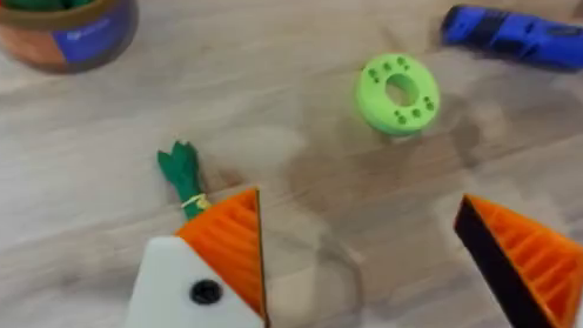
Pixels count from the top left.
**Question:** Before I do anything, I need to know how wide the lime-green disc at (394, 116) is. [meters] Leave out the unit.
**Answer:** 0.091

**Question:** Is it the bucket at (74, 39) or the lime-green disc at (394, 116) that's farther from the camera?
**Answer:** lime-green disc

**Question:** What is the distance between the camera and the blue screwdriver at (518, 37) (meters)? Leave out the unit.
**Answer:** 0.477

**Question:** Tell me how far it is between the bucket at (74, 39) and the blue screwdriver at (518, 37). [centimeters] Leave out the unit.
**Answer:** 45.9

